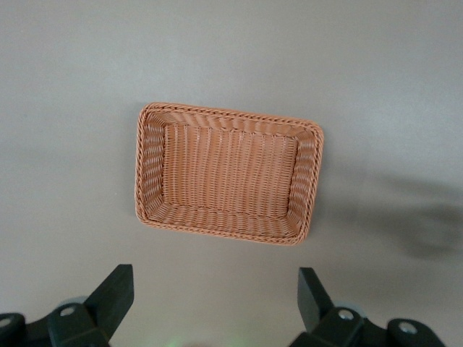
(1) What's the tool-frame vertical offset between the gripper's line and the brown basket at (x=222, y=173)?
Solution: Up by 1.3 inches.
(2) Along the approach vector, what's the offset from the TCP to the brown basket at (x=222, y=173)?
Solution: 17.0 inches.
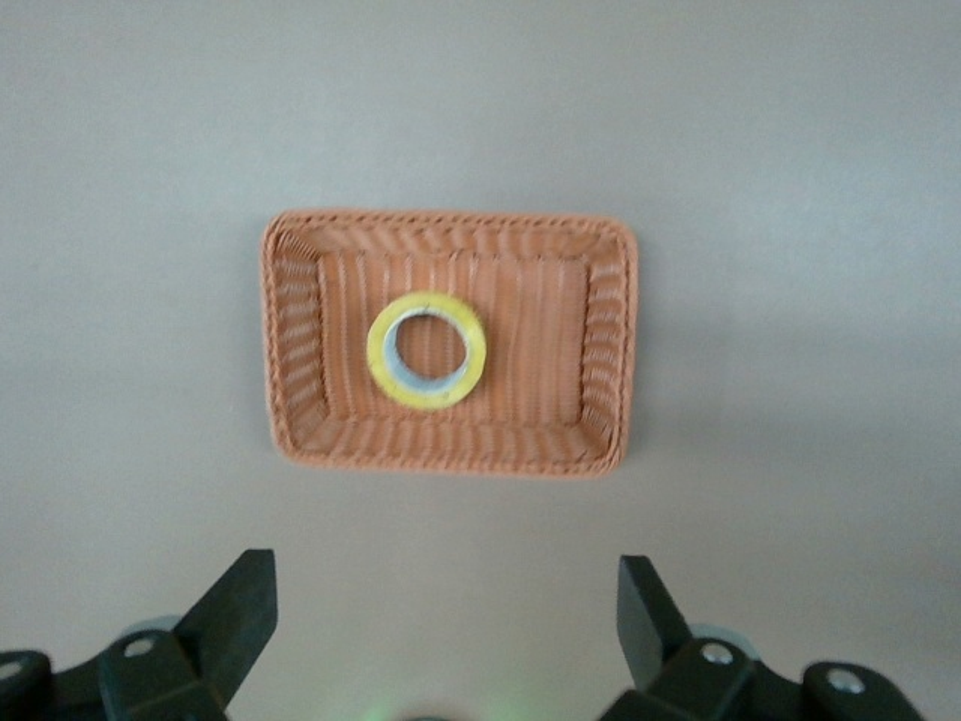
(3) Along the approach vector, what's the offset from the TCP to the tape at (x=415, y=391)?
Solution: 16.3 inches.
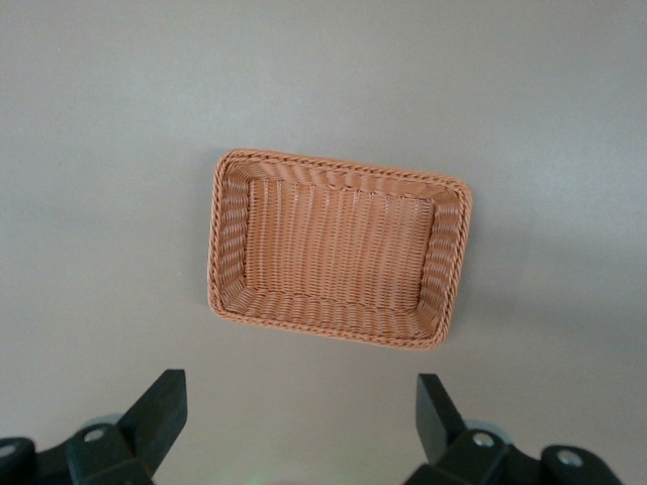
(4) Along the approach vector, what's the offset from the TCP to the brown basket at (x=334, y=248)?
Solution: 17.1 inches.
